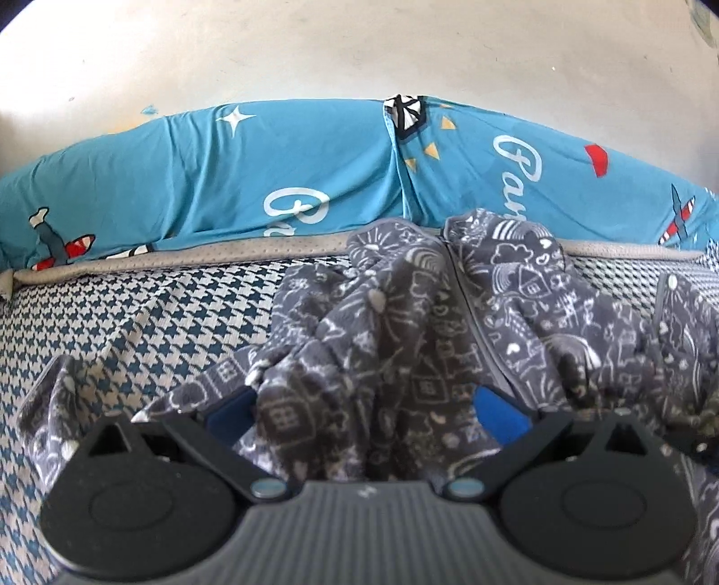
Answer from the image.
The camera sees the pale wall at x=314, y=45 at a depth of 13.6 in.
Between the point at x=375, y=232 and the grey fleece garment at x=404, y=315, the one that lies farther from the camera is the point at x=375, y=232.
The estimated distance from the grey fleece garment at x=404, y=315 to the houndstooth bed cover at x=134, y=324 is 9.4 in.
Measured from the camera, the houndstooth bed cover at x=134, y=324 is 10.0 in away.
